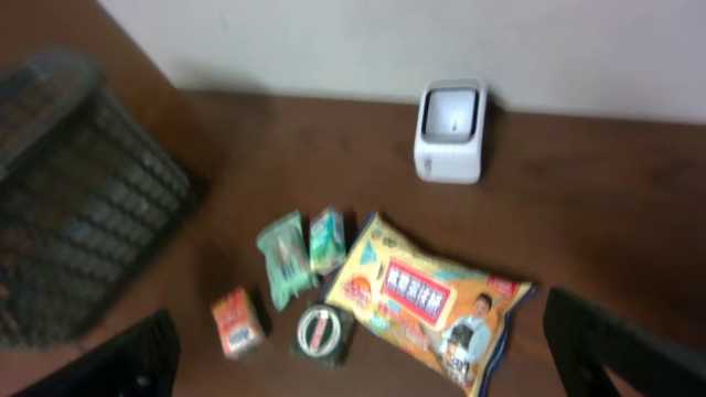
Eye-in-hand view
Taking rightward in the camera view as positive, is the sideways position of the white scanner minus that of the gripper positive or negative?
[1] positive [2] negative
Answer: 1
If this image had been mistakenly mirrored left-to-right, on which side of the dark green packet @ x=324, y=329 would the white scanner appear, right or left?
[1] left [2] right
Answer: 1
Suppose a haze effect is added that grows stronger toward the top of the picture; which of the dark green packet @ x=324, y=329 or the white scanner looks hazier?
[1] the dark green packet [2] the white scanner
Answer: 2
